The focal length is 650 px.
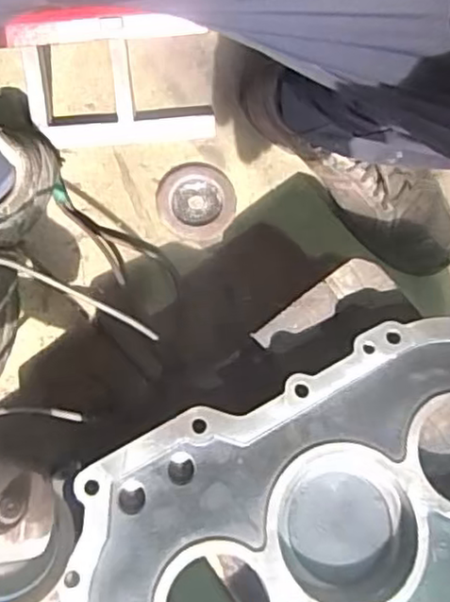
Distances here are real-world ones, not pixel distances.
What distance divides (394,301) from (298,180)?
219mm

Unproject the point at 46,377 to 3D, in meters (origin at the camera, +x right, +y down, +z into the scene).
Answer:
(-0.186, 0.077, 0.689)

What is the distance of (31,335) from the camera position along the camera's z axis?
693mm

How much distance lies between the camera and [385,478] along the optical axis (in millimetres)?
516

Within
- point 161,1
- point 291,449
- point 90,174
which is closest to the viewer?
point 161,1

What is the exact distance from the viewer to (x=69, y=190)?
0.715 metres

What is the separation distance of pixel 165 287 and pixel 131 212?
0.316 feet

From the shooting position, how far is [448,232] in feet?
2.231

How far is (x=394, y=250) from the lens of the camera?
0.692m

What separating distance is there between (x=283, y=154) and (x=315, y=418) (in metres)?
0.339

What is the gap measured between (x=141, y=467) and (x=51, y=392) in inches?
9.06

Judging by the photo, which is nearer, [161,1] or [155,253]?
[161,1]

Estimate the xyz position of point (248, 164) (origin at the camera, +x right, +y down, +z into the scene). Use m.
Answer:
(0.027, -0.158, 0.738)

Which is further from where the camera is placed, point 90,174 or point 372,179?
point 90,174

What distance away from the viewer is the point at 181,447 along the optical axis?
0.498 meters

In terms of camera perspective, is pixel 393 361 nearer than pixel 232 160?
Yes

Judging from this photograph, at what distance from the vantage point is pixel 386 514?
524 mm

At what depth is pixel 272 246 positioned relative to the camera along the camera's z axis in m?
0.724

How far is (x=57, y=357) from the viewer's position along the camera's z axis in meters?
0.694

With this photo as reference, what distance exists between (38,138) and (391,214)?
0.380m

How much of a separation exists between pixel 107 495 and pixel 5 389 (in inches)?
9.63

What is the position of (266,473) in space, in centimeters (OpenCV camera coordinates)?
(2.9, 12.3, 50.1)

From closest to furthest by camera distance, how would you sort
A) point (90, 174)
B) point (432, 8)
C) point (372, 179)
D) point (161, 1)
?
point (432, 8) < point (161, 1) < point (372, 179) < point (90, 174)
